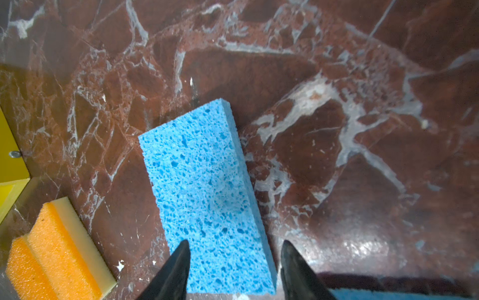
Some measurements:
Relative to the jaws, the side-to-side position of the shelved orange sponge @ (x=65, y=265) is 18.2 centimeters left.
Depth-wise, along the approach, the light blue sponge @ (x=207, y=203) lies in front of the fingers by 2.9 centimeters.
In the wrist camera view, aligning the jaws with the light blue sponge @ (x=207, y=203) takes a move of 1.7 centimeters left and 0.4 centimeters up.
In camera coordinates, the shelved orange sponge @ (x=65, y=265) has a depth of 18.4 centimeters.
